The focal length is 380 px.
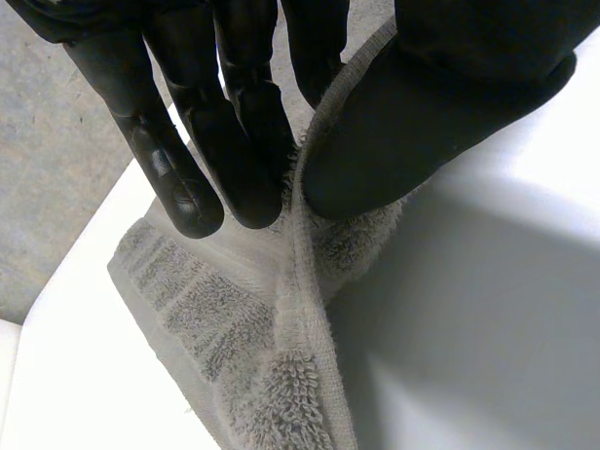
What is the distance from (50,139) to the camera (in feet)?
2.030

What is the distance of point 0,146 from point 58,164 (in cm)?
7.9

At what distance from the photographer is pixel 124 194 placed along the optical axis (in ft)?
1.996

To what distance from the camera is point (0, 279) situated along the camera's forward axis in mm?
635

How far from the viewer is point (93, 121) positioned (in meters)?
0.642

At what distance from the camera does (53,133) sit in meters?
0.618

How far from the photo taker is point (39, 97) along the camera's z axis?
1.959ft

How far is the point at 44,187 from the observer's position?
2.070 ft

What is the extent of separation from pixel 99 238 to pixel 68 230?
132mm

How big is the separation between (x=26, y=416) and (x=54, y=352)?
7.4 centimetres

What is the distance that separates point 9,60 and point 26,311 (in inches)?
16.08

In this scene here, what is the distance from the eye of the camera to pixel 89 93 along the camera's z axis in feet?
2.061

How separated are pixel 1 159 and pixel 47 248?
6.30 inches

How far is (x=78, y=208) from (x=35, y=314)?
0.613ft

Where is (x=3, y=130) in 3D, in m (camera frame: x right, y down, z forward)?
(-0.456, -0.146, 0.586)

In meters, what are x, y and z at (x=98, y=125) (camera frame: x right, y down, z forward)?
(-0.341, -0.170, 0.648)

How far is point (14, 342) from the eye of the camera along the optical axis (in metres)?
0.598

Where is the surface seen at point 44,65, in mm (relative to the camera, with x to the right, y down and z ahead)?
(-395, -246, 590)
